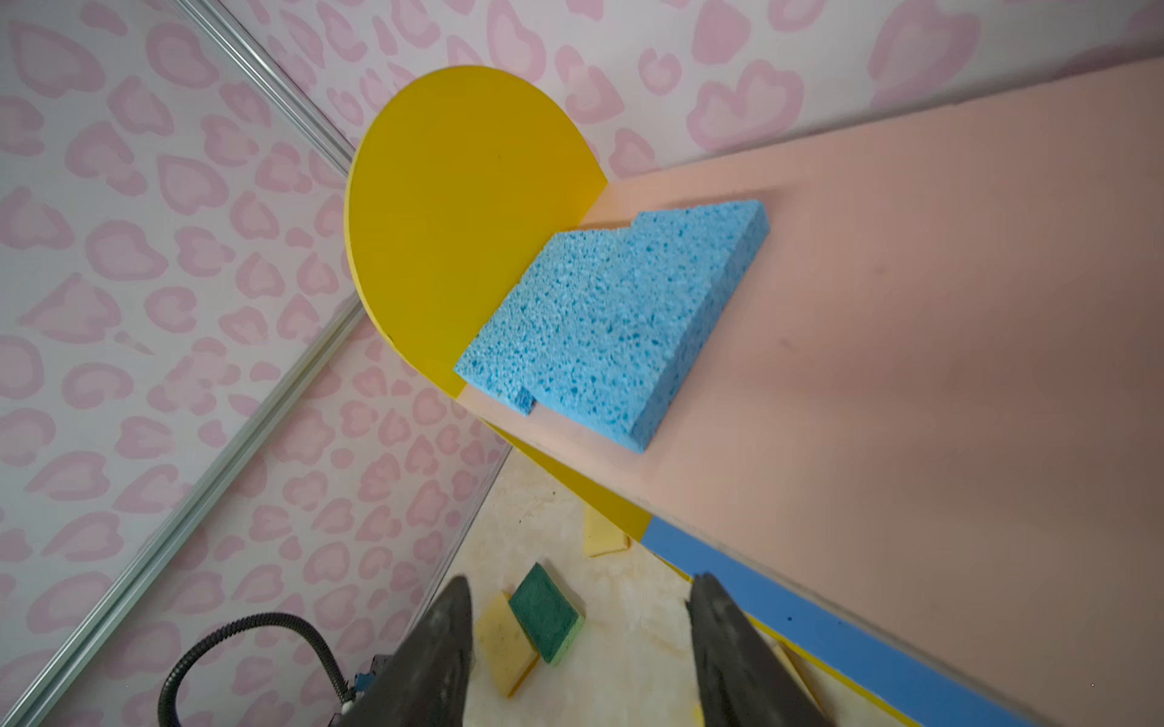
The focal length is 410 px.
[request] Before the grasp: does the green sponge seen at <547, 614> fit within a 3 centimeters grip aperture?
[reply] No.
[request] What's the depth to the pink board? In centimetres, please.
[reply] Roughly 11.5 centimeters.
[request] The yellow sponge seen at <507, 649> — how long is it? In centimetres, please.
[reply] Roughly 11.4 centimeters.
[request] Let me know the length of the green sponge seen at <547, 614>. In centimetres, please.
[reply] Roughly 11.3 centimeters.
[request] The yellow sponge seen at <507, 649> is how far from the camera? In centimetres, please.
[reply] Roughly 58.5 centimeters.
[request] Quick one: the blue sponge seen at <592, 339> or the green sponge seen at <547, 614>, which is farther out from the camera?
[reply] The green sponge.
